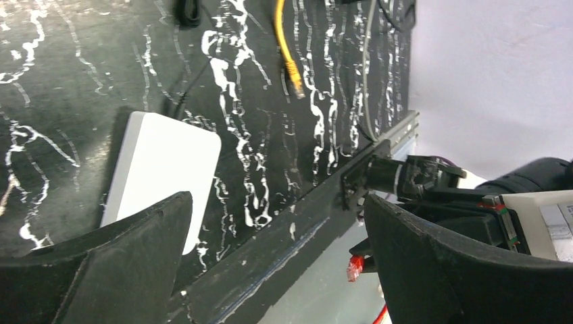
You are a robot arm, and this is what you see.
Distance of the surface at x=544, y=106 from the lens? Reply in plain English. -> 56.7 centimeters from the camera.
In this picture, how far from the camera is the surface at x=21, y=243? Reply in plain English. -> About 17.3 centimeters from the camera.
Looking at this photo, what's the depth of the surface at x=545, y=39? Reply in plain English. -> 52.9 centimeters, roughly.
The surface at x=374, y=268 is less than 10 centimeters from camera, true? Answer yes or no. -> No
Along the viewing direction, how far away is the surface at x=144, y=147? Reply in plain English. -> I'd say 19.9 centimeters.
